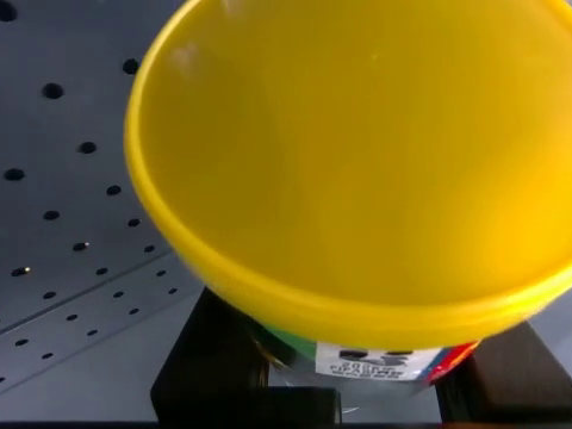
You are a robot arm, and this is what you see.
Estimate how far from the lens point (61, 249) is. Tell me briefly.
Looks like 20.9 cm.
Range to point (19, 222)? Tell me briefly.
The depth is 18.8 cm.
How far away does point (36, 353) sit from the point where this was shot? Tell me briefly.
24.0 cm.
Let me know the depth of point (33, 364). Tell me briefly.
24.3 cm.
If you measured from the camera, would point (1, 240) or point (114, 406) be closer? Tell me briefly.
It's point (1, 240).
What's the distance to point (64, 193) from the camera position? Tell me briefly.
Looks like 18.9 cm.
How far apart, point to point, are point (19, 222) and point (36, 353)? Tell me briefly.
approx 9.8 cm
